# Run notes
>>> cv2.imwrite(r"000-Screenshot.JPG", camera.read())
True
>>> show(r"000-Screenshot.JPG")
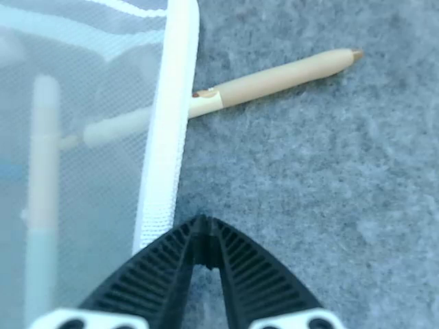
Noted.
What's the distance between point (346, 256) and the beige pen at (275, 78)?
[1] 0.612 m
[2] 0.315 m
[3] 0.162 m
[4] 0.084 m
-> 4
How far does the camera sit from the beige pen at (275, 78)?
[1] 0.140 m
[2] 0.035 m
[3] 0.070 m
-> 1
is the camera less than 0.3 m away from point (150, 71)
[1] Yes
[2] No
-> 1
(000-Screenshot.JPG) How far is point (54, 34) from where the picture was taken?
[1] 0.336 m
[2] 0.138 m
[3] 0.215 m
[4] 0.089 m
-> 2
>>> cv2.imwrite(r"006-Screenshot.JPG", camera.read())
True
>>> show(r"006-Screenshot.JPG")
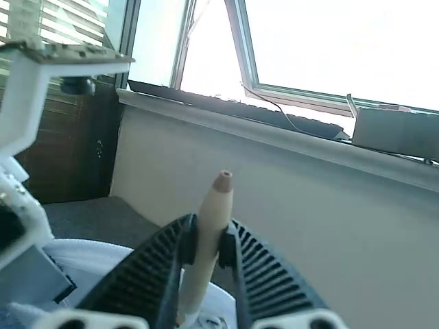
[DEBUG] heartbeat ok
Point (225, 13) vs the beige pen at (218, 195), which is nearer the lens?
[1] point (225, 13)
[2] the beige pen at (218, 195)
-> 2
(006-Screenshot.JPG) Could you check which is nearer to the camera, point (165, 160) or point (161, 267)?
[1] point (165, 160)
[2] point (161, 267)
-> 2
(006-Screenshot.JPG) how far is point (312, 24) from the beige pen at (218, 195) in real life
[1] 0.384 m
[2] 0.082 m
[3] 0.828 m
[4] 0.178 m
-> 3
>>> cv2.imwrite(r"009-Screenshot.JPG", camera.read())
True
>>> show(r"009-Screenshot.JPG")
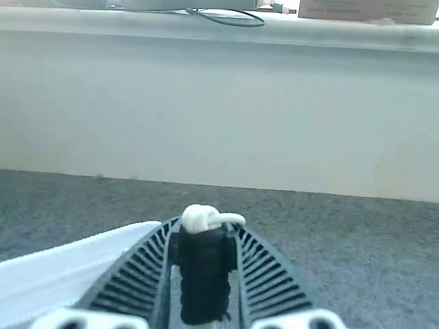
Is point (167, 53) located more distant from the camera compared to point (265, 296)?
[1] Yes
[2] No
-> 1
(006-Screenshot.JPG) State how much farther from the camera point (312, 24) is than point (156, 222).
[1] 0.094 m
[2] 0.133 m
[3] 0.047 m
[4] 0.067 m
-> 2
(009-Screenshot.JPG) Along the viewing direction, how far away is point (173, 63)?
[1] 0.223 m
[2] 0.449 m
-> 2
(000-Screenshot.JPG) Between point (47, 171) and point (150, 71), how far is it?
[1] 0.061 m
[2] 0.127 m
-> 1
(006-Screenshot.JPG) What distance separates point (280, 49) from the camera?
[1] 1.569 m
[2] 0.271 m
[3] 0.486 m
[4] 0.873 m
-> 4
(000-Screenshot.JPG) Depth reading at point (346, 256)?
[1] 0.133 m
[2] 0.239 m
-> 1
